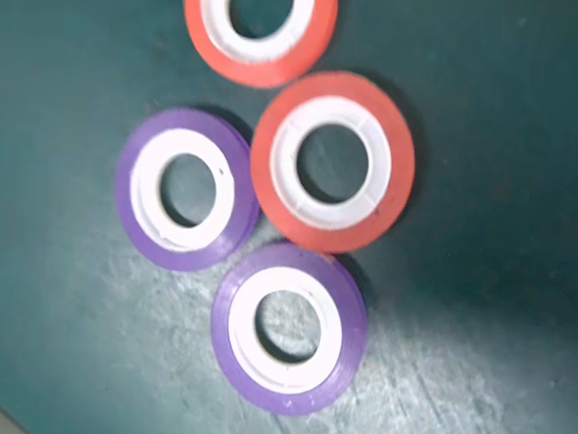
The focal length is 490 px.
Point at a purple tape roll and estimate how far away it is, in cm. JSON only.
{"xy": [283, 388], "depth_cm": 16.7}
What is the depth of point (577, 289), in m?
0.15
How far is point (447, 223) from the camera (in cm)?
16.0
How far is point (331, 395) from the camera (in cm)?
16.3
